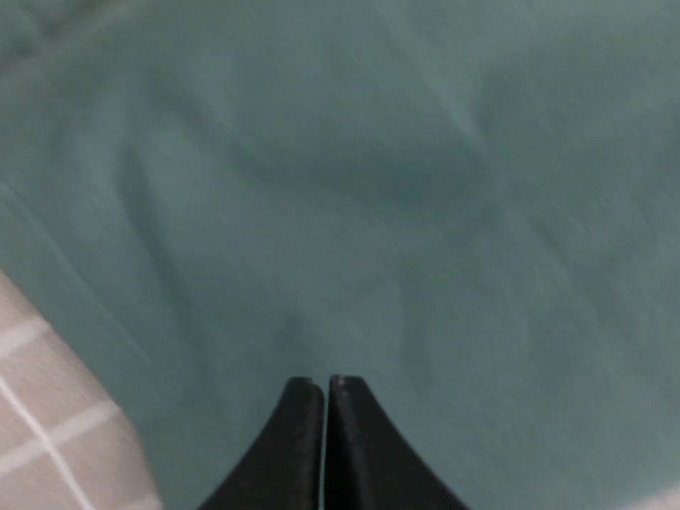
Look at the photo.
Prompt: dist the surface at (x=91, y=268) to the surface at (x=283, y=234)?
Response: It comes to 0.065 m.

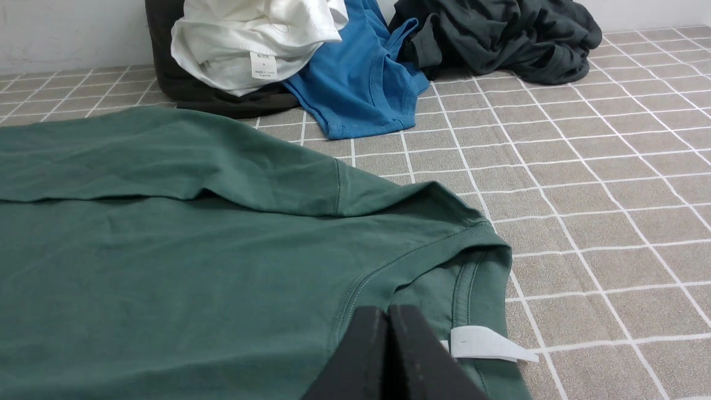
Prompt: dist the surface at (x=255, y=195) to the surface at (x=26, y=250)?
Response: It comes to 0.170 m.

